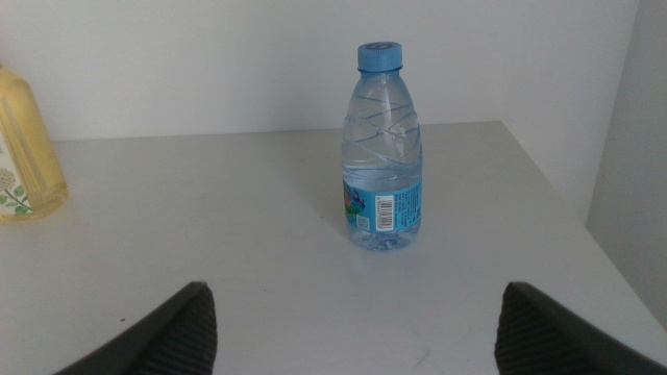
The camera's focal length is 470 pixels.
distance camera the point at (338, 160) The depth is 56.3 cm.
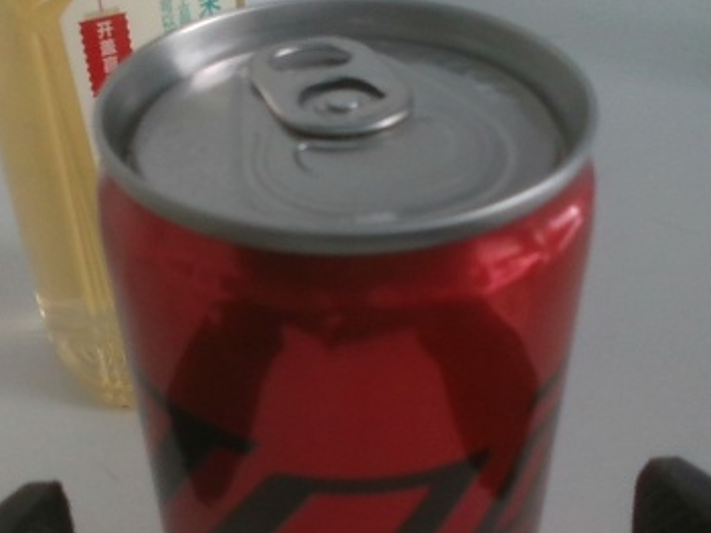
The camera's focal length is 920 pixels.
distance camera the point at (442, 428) The depth is 10.9 cm.
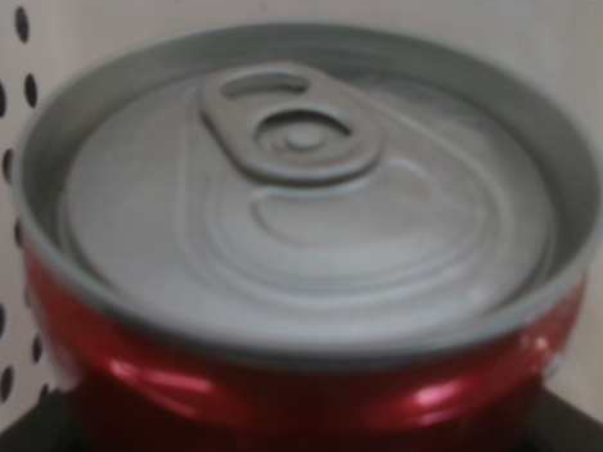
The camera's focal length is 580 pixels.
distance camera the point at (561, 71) The depth is 17.1 cm.
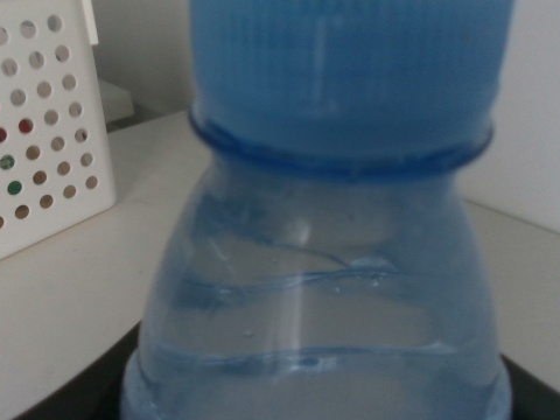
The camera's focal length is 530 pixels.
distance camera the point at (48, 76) The depth is 30.3 cm.
